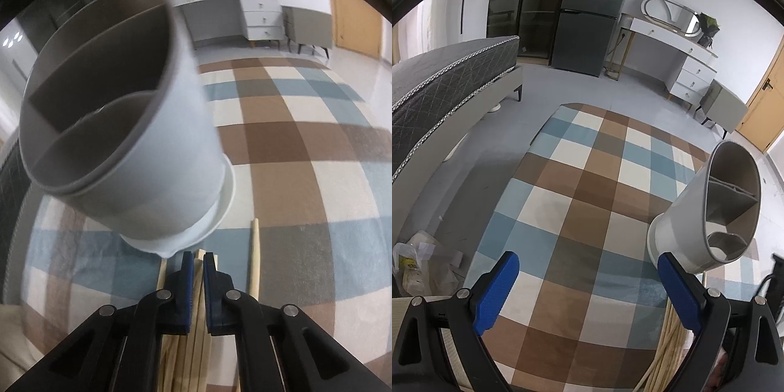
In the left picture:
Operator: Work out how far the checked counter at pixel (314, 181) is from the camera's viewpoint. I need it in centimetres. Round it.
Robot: It's roughly 15 cm from the lens.
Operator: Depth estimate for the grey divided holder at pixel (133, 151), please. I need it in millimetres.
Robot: Looks like 60 mm.
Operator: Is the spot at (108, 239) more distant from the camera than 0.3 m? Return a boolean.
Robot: False
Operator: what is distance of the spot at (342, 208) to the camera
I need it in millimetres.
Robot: Estimated at 125 mm.
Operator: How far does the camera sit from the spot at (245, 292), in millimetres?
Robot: I'd say 118 mm.
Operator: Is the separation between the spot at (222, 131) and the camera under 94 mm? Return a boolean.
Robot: False
